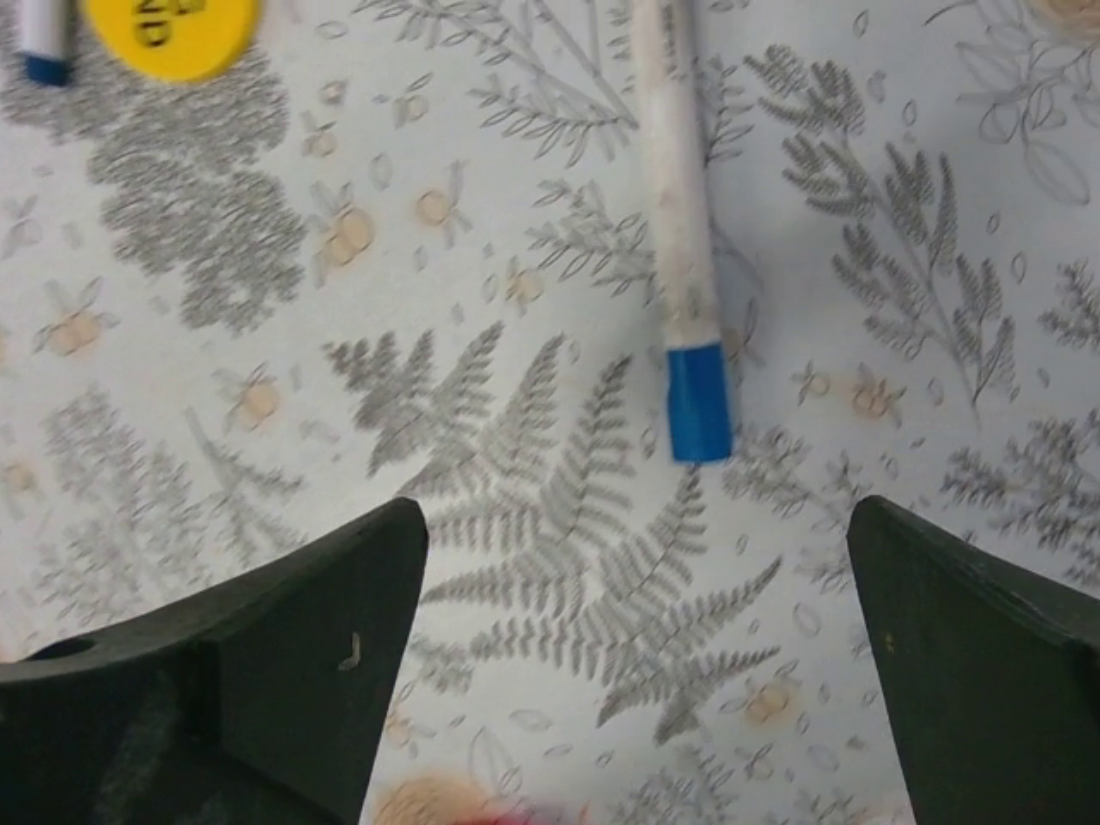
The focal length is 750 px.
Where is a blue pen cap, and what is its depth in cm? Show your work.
Position in the image: (700, 421)
Edges: (692, 349), (704, 461)
Size in pixels = √((704 − 692)² + (461 − 349)²) = 113 px
Physical size ≈ 2.9 cm
Depth = focal length × physical size ÷ size in pixels = 750 × 2.9 ÷ 113 = 19.2 cm
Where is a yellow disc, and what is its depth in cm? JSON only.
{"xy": [179, 38], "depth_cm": 19.8}
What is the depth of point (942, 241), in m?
0.189
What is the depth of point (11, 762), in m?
0.054
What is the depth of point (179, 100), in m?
0.207
